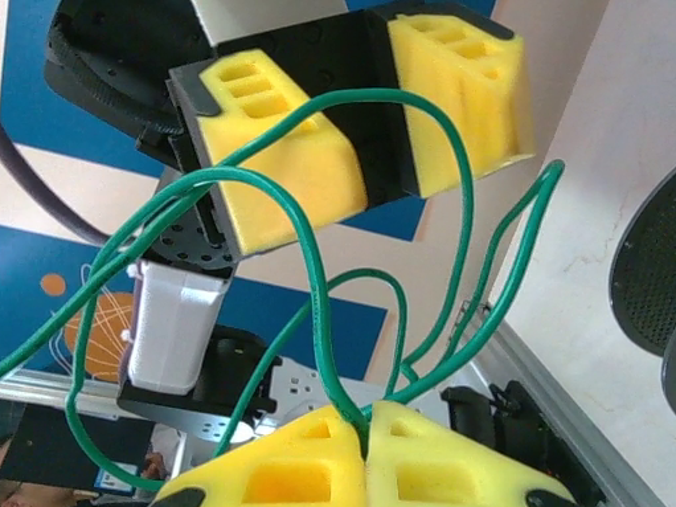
What distance is the spot at pixel (311, 58) from the camera at? (in millimetres) Roughly is fine. Leave out the unit.
167
Tell me the distance from the camera to the spot at pixel (644, 411). (in millimetres) Roughly is fine. Leave out the unit.
478
Does the spot at pixel (426, 430) appear closer to the camera than the spot at pixel (11, 110) in this picture? Return a boolean.
True
